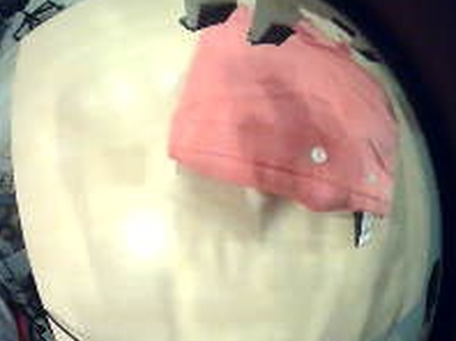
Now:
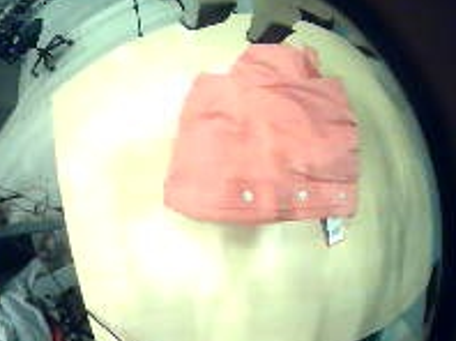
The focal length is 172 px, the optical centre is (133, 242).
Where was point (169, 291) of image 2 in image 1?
[154, 292]
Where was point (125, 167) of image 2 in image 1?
[101, 106]
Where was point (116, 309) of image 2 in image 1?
[80, 310]
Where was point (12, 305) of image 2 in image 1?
out of view
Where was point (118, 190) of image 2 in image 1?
[88, 139]
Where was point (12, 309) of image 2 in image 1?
out of view
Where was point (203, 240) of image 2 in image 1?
[214, 222]
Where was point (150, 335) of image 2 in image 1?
out of view
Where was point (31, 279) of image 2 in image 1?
out of view
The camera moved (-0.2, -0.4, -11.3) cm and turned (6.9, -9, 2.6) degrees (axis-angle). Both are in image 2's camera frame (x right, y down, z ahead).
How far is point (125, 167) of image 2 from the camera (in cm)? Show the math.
Same point in image 1: (101, 106)
Lens distortion: too large to triangulate
Depth ~ 32.5 cm
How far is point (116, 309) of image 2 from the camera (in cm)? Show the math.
Same point in image 1: (80, 310)
Lens distortion: small
Without the rotation = (80, 310) rotated by (-6.9, 9, -2.6) degrees = (110, 334)
Disparity in y = 334 - 309 = 25 px
Pixels from centre = 334 - 242 = 92 px
Depth = (focal length * move down - pixels from centre * move ahead) / disparity = (172 * (-0.4) - 92 * (-11.3)) / 25 = (-68.8 - (-1039.6)) / 25 = 970.8 / 25 = 38.8 cm
